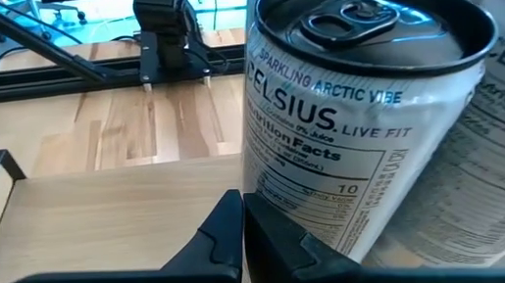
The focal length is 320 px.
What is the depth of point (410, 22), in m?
0.088
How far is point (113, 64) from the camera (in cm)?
60.3
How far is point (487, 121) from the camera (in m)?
0.096
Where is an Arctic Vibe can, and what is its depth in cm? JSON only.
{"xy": [366, 52], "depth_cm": 7.7}
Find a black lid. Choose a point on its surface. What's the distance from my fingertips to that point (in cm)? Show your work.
Where the fingertips would meet: pixel (250, 202), depth ≈ 10.9 cm
Black lid: pixel (371, 24), depth ≈ 8.4 cm
Forward = object depth − fingertip depth = 8.4 − 10.9 = -2.5 cm
Right of the fingertips ≈ 3.0 cm
Down from the fingertips ≈ -5.1 cm
Total distance = √(forward² + right² + down²) = √((-2.5)² + 3.0² + (-5.1)²) = 6.4 cm
